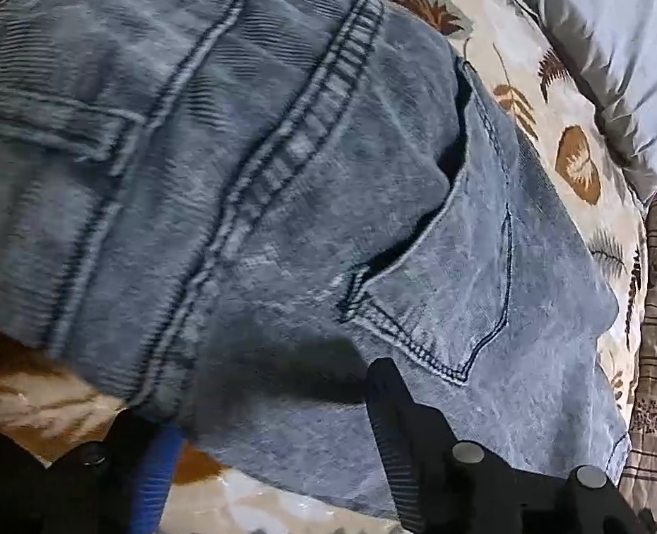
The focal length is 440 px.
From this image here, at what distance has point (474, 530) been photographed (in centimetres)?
5.7

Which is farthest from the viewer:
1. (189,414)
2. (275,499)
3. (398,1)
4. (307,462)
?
(398,1)

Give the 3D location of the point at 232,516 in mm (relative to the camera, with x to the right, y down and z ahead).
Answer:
(-37, 104, 157)

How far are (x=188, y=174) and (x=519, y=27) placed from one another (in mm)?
478

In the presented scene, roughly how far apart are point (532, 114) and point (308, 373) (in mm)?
380

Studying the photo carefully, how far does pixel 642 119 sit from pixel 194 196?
69.1 cm

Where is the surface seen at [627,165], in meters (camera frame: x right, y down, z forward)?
(0.519, -0.167, 0.606)

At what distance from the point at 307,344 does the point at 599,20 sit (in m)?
0.57

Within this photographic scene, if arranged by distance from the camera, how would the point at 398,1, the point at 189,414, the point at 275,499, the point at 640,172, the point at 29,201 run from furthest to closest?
the point at 640,172 > the point at 398,1 > the point at 275,499 > the point at 189,414 > the point at 29,201

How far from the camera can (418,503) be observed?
0.07m

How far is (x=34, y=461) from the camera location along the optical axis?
111 mm

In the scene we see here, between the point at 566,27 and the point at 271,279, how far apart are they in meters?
0.56

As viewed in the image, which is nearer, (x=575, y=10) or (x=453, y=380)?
(x=453, y=380)

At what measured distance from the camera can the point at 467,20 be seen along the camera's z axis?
0.32m

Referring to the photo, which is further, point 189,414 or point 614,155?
point 614,155

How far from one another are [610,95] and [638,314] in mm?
362

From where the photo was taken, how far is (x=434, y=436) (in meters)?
0.09

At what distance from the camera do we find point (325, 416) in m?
0.13

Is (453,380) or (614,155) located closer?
(453,380)

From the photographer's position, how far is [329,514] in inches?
7.11

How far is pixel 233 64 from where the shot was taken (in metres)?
0.11

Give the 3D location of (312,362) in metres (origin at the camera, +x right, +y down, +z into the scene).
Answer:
(-0.004, 0.027, 0.124)

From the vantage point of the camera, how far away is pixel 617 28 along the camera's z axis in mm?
423
